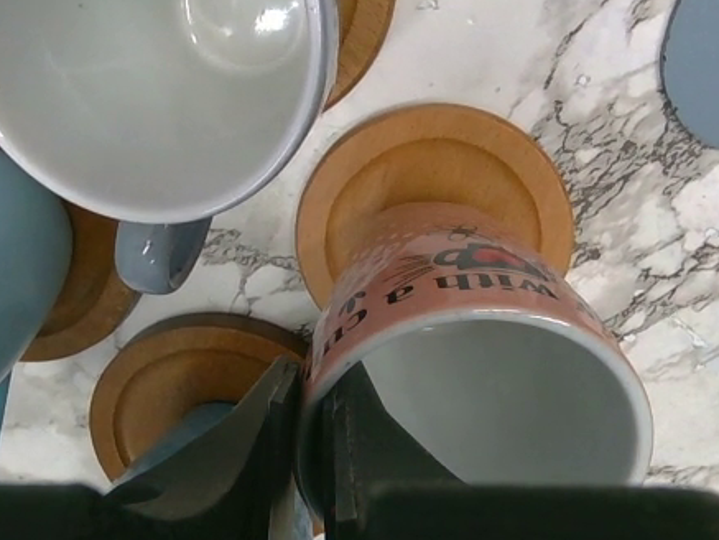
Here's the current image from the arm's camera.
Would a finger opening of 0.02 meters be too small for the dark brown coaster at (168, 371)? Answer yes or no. yes
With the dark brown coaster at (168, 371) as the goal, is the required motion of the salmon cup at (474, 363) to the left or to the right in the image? left
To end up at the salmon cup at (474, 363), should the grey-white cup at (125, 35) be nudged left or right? right
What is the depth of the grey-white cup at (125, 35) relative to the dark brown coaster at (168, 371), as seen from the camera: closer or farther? closer
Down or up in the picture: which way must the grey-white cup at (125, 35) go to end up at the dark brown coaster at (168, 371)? down
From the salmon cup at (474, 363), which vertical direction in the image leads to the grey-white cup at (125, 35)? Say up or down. up
